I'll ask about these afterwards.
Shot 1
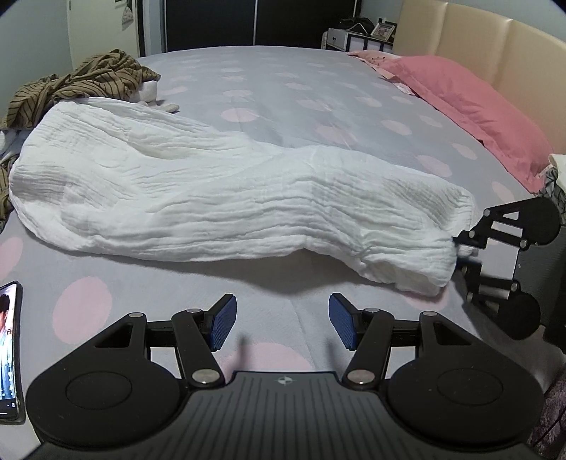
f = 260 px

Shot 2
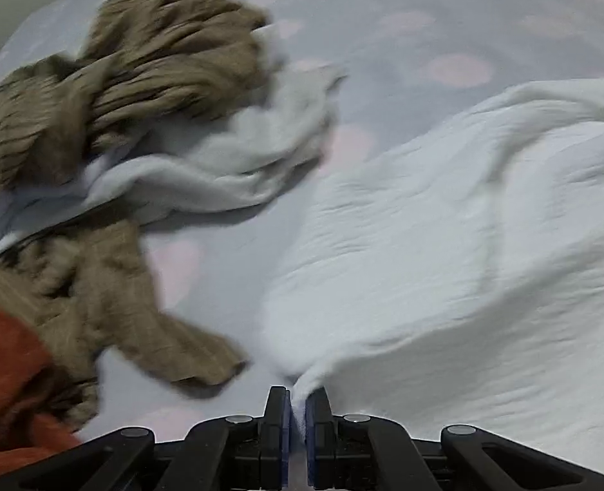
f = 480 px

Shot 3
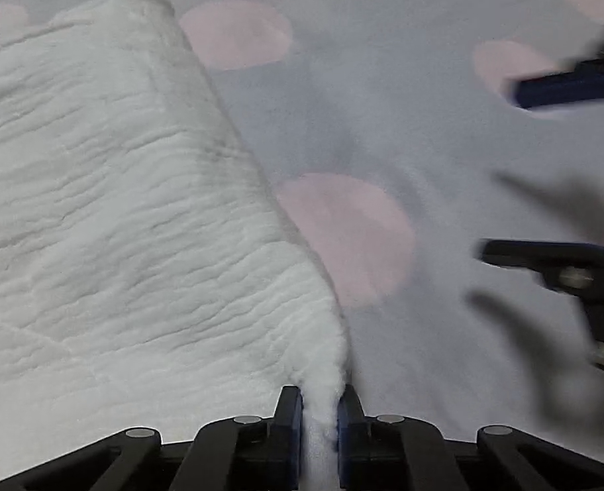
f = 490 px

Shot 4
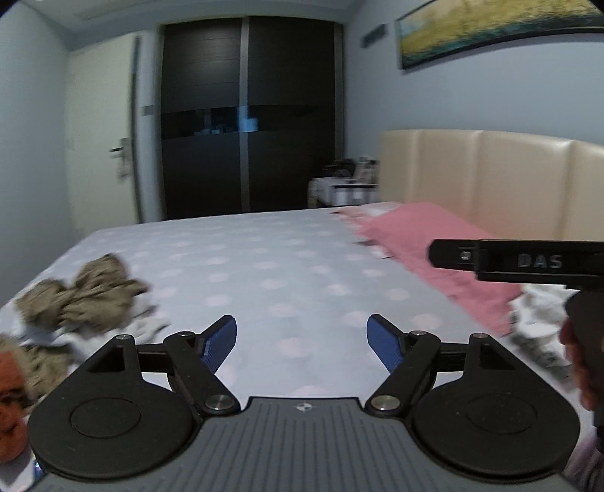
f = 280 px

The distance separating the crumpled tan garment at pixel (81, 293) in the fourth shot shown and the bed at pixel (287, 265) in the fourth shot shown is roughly 63.0 centimeters.
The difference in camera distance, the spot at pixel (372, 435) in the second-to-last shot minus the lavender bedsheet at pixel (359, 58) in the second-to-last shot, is -13.8 centimeters.
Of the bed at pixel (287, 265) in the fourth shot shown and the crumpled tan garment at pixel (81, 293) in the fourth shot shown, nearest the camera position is the crumpled tan garment.
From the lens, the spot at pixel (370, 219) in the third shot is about 20.0 centimeters away.
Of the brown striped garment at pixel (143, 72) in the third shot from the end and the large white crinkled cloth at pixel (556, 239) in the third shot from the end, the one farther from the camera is the brown striped garment.
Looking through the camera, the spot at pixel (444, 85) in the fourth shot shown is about 117.9 centimeters away.
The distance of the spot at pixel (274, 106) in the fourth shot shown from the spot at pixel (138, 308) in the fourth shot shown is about 225.8 centimeters.
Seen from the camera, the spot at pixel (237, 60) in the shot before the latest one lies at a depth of 23.2 centimeters.
